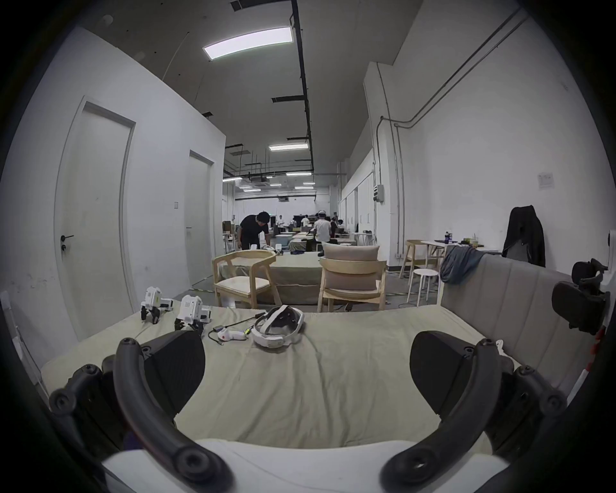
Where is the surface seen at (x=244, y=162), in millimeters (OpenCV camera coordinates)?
(-3410, -4525, 8720)

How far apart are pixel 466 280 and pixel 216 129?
4.436m

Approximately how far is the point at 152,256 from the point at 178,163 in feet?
4.654

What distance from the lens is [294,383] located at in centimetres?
48.1

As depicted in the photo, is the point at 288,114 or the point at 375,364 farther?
the point at 288,114

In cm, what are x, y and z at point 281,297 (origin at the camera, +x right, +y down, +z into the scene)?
(-32.5, 60.5, 213.5)

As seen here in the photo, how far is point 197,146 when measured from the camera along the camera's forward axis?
248.9 cm

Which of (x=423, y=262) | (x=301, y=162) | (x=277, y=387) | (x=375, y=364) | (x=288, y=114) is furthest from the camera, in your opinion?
(x=301, y=162)

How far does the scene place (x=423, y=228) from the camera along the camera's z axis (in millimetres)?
3221

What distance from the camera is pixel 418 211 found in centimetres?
335.0

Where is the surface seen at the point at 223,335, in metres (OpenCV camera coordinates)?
(-0.378, 0.393, 0.700)

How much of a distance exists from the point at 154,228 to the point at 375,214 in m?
4.529

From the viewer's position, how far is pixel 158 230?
1.854m

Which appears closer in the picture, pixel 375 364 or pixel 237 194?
pixel 375 364

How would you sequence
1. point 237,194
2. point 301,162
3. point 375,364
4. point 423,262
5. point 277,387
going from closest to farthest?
1. point 277,387
2. point 375,364
3. point 423,262
4. point 237,194
5. point 301,162

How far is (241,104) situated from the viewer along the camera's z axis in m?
4.767

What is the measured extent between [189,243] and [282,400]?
9.593 ft

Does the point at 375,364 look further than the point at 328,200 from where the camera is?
No

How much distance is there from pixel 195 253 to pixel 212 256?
1.946 feet

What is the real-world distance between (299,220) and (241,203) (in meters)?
2.713

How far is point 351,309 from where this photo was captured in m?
2.019

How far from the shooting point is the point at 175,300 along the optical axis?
106.3 cm

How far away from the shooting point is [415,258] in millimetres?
2812
